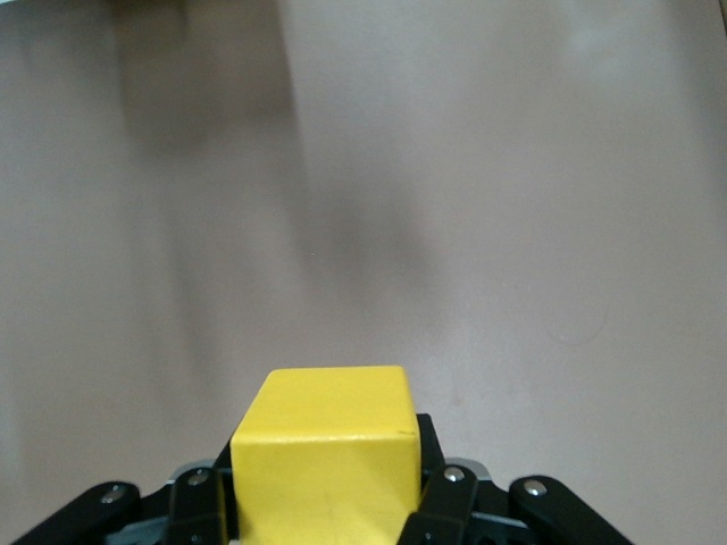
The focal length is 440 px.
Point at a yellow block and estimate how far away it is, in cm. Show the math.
Position in the image: (324, 449)
Edge pixels: (231, 455), (420, 455)
Size in the image = 420 − 231 = 189 px
Physical size ≈ 5.0 cm
Depth = focal length × physical size ÷ size in the image = 440 × 5.0 ÷ 189 = 11.6 cm
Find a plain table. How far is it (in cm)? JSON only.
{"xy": [477, 204], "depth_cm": 39.0}
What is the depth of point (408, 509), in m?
0.114
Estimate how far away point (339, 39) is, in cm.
40.7
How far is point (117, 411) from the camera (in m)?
0.417
